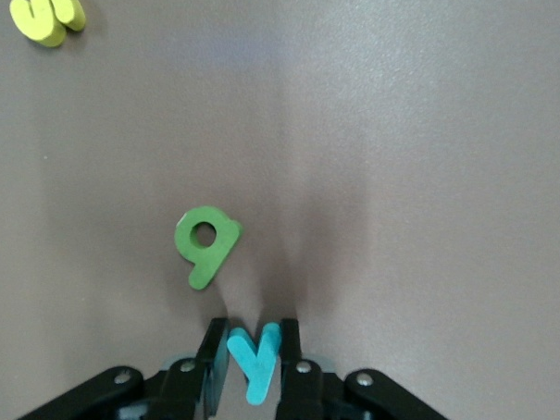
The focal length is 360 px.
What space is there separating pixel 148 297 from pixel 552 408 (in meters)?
0.185

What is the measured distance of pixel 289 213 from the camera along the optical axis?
5.97 inches

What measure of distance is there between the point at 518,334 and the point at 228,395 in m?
0.131

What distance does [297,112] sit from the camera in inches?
5.79

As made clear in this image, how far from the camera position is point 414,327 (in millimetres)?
155

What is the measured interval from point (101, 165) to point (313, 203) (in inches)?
3.63

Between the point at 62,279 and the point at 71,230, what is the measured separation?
23mm

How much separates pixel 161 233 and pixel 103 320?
0.049 m

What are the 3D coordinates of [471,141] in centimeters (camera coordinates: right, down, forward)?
(7.8, -2.8, 14.5)

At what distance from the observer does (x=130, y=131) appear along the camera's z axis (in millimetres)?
151

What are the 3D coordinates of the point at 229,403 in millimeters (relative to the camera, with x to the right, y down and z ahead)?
(-23, 89, 162)

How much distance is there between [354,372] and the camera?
11.4 centimetres

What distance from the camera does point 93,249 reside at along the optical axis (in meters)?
0.157

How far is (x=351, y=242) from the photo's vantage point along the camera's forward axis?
0.152 m

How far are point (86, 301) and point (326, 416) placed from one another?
11.6 centimetres

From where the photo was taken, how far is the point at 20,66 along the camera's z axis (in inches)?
5.91

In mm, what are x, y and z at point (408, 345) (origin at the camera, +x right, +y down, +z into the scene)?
(56, 59, 156)

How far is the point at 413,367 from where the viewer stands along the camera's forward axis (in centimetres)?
15.7
